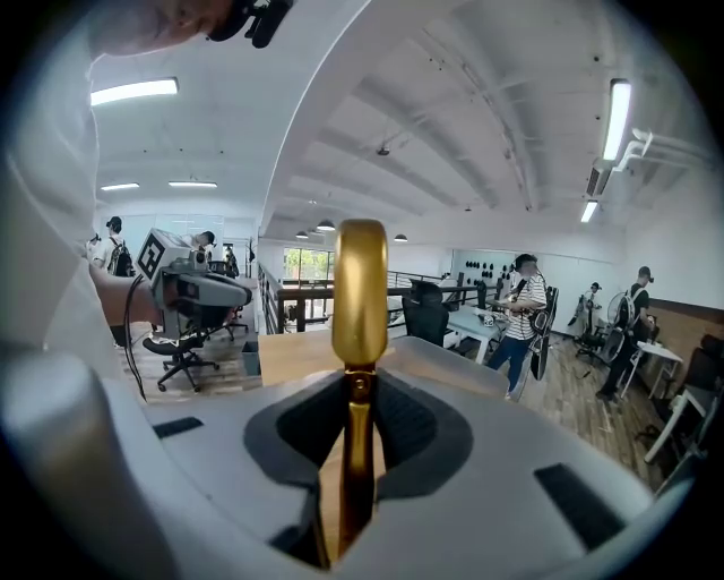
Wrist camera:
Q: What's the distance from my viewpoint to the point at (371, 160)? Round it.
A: Close to 332 centimeters.
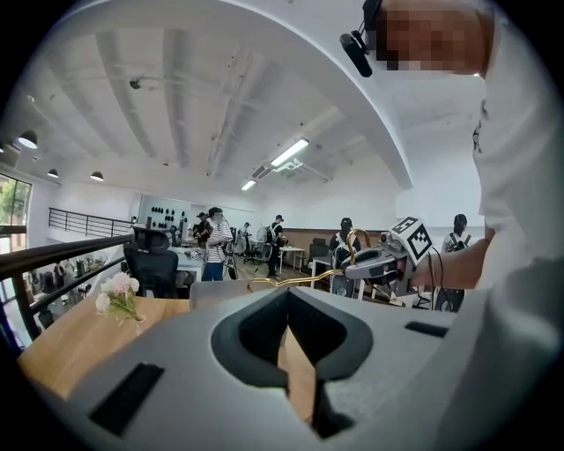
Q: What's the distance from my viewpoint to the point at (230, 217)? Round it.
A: Close to 546 centimeters.
